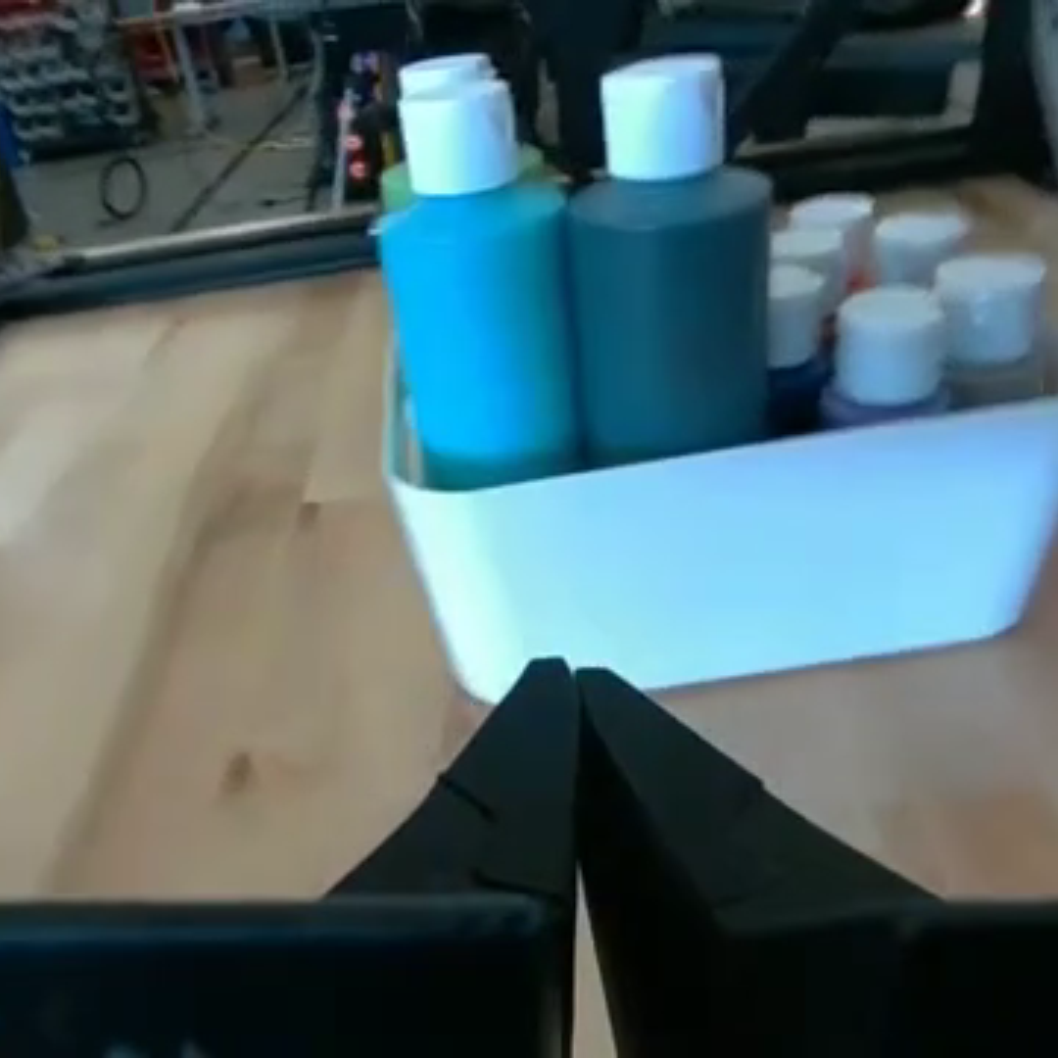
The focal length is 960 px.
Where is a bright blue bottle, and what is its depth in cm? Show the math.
Pixel: (471, 260)
Opposite edges: (391, 297), (563, 272)
Span in the image = sqrt((563 - 391)^2 + (297 - 272)^2) = 174 px
True span ≈ 4.4 cm
Distance = focal length * true span / span in the image = 960 * 4.4 / 174 = 24.3 cm
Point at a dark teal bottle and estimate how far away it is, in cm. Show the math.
Pixel: (668, 224)
Opposite edges: (571, 260), (768, 260)
Span in the image = 768 - 571 = 197 px
True span ≈ 4.6 cm
Distance = focal length * true span / span in the image = 960 * 4.6 / 197 = 22.4 cm
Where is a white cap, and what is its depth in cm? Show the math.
Pixel: (662, 92)
Opposite edges: (603, 123), (723, 113)
Span in the image = sqrt((723 - 603)^2 + (123 - 113)^2) = 120 px
True span ≈ 2.7 cm
Distance = focal length * true span / span in the image = 960 * 2.7 / 120 = 21.6 cm
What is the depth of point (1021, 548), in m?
0.261
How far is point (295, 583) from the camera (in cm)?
35.7
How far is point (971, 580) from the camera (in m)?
0.266
